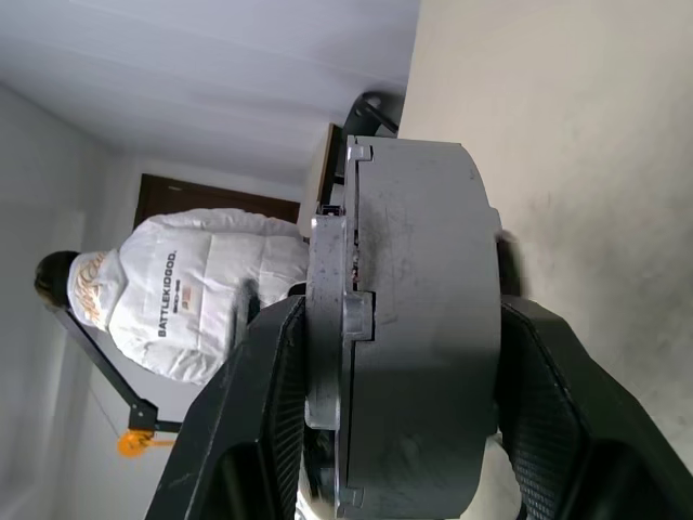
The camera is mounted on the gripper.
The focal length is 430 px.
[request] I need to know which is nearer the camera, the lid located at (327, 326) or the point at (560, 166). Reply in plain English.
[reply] That would be the lid located at (327, 326).
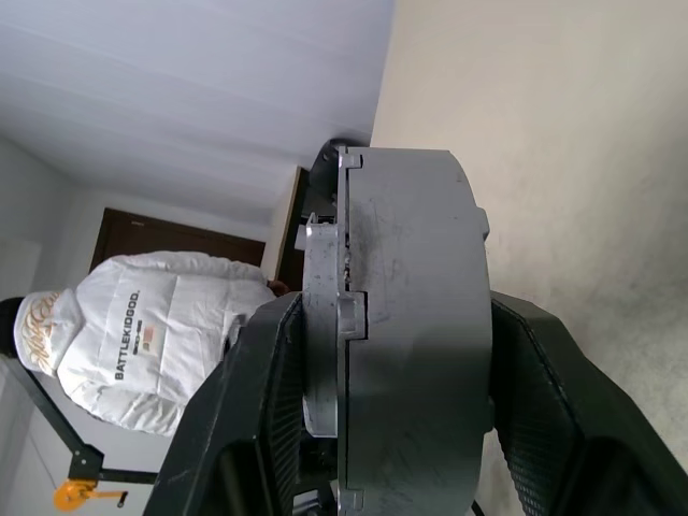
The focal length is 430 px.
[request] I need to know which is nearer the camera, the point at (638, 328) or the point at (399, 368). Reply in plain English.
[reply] That would be the point at (399, 368).
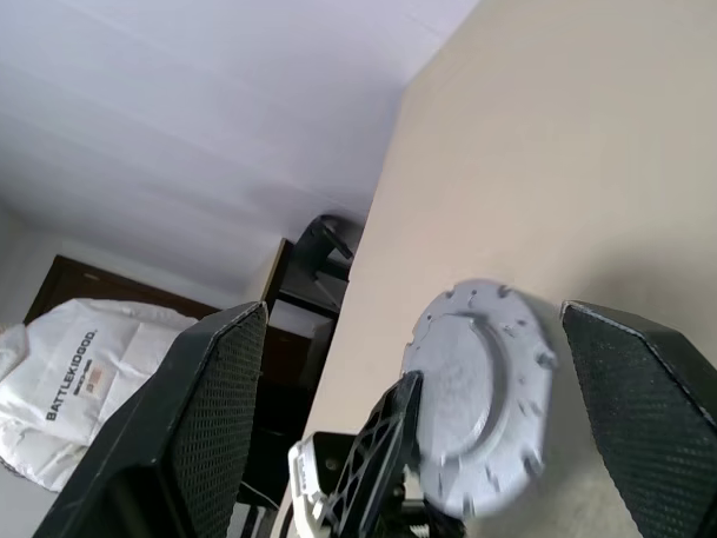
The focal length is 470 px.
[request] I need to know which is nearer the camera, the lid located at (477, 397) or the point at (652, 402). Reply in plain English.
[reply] That would be the point at (652, 402).
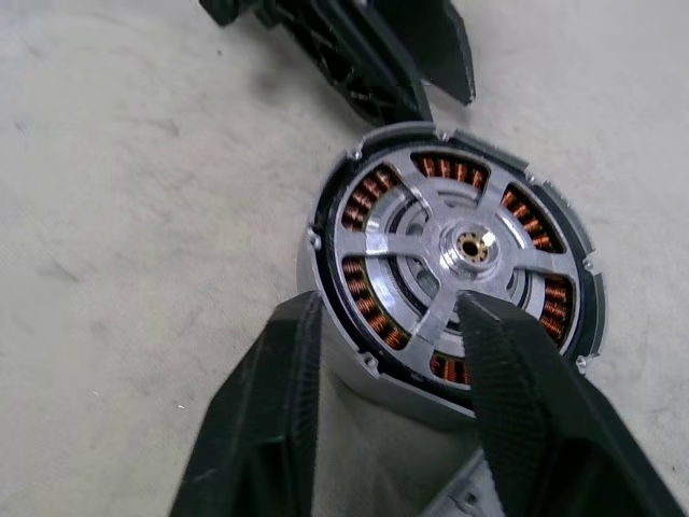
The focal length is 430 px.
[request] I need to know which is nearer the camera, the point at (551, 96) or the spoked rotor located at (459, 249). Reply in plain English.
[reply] That would be the spoked rotor located at (459, 249).
